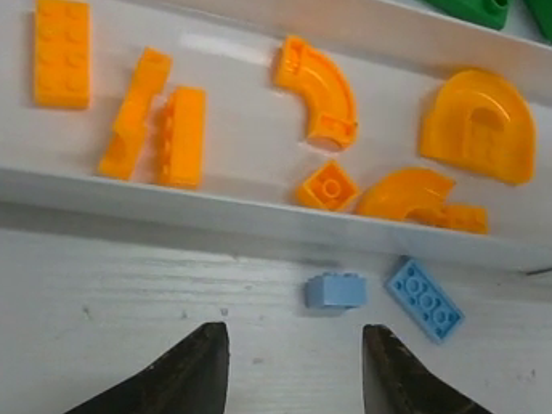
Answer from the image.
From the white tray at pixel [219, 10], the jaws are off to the right as seen in the photo.
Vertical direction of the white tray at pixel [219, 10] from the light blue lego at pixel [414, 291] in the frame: up
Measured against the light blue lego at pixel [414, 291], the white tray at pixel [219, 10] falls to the left in the image.
